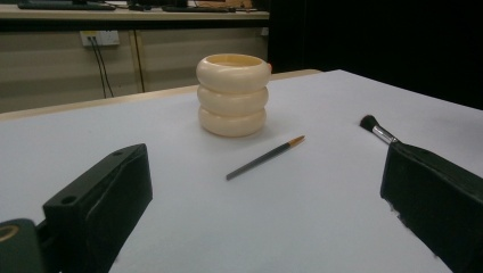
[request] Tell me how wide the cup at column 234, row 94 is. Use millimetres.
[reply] 98 mm
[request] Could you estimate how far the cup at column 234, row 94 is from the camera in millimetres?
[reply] 319 mm
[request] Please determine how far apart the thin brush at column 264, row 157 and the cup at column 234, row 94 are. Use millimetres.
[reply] 89 mm
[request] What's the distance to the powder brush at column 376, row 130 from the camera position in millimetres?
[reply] 375 mm
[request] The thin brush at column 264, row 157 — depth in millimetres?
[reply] 307 mm
